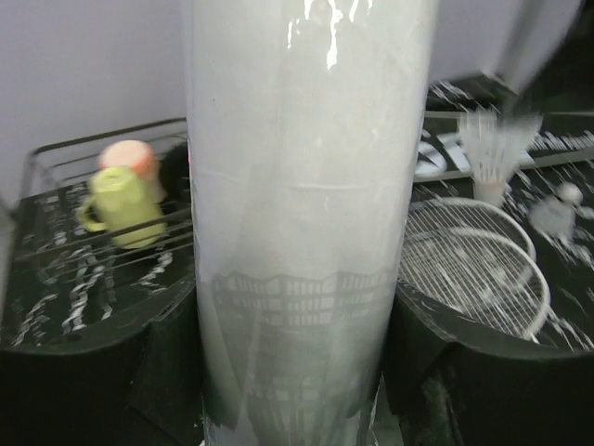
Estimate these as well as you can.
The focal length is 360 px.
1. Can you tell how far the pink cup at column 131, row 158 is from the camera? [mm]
573 mm
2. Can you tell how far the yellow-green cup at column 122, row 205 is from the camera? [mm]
513 mm
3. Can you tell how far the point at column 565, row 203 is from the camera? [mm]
542 mm
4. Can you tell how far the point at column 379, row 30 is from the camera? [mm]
77 mm
